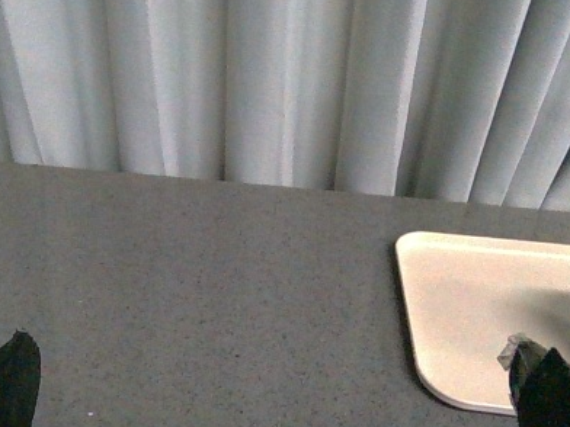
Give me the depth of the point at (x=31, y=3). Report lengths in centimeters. 59.0 cm
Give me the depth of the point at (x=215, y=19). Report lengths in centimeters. 62.4 cm
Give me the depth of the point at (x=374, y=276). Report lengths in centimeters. 55.6 cm
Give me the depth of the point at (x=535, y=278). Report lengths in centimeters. 57.2 cm
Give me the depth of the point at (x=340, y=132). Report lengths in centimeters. 68.7 cm
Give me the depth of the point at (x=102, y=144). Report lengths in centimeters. 71.1 cm
